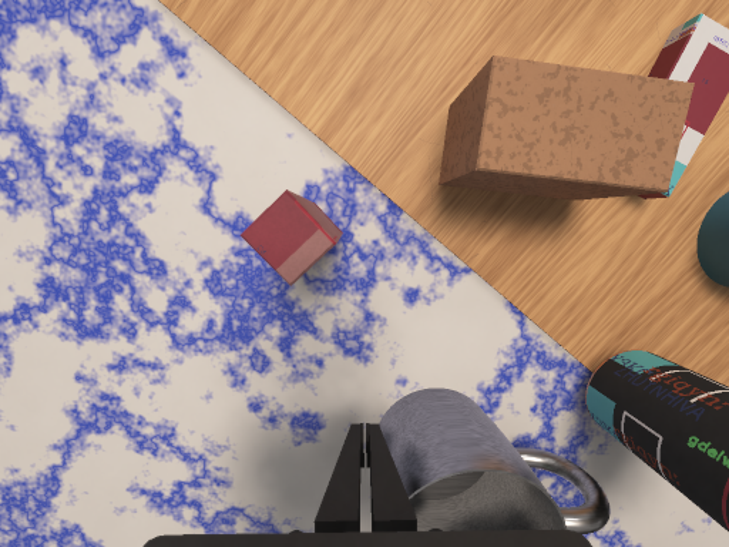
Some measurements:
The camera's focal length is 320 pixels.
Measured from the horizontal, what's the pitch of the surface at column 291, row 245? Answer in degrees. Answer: 0°
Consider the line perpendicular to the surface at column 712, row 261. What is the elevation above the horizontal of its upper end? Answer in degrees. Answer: 0°
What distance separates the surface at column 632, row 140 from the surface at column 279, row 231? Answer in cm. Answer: 13.3 cm
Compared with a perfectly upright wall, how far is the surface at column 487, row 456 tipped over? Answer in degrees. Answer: 0°
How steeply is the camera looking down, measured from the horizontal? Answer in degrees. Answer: 80°
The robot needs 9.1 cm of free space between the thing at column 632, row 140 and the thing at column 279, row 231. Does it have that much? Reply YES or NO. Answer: NO
